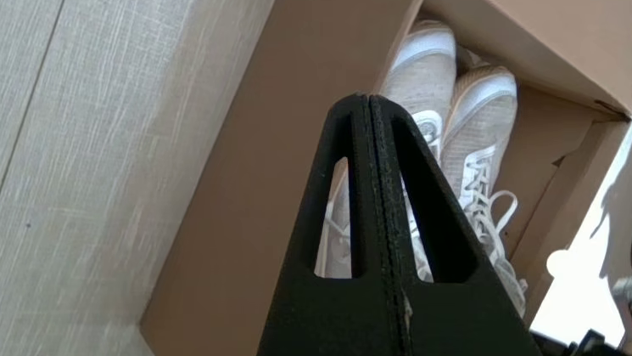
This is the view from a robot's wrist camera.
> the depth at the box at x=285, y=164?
roughly 31.5 cm
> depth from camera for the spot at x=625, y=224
roughly 84.6 cm
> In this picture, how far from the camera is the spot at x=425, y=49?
roughly 34.6 cm
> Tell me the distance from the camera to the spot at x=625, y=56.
roughly 45.0 cm
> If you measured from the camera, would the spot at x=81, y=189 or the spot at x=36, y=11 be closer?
the spot at x=36, y=11
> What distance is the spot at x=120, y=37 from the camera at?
roughly 29.8 cm
